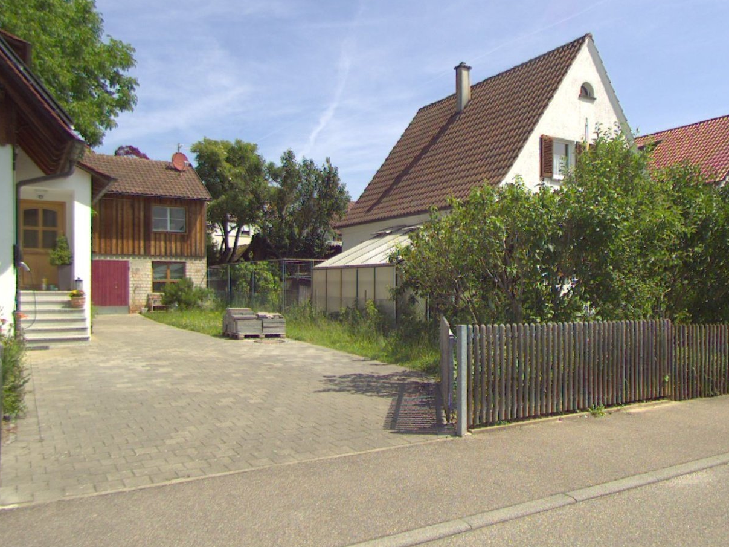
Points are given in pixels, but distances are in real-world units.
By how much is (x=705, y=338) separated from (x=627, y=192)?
247cm

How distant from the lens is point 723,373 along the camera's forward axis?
28.5ft

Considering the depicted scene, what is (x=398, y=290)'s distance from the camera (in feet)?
51.3

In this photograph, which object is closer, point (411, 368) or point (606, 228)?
point (606, 228)

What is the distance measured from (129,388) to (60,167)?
240 inches

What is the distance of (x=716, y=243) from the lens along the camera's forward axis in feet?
32.4

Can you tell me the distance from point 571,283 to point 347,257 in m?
9.90

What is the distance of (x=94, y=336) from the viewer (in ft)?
44.0

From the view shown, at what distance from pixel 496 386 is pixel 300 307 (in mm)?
13494

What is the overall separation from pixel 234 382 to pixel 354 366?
7.93 feet

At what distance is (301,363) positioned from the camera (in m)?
10.2

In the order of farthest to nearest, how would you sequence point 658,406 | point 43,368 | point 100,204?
point 100,204
point 43,368
point 658,406

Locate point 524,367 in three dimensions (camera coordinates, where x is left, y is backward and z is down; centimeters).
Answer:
(-180, -661, 102)

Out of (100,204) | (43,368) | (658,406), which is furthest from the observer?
(100,204)

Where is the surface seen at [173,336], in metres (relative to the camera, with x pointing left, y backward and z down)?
(4.37, -13.71, 1.38)

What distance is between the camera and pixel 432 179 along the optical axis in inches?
794

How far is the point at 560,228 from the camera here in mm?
8853

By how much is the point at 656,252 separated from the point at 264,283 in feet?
52.7

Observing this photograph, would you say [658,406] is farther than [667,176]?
No

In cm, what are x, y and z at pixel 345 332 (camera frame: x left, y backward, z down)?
(48, -1466, 139)

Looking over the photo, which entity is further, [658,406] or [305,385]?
[305,385]

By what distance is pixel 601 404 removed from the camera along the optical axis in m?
7.19

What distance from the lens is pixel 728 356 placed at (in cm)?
877
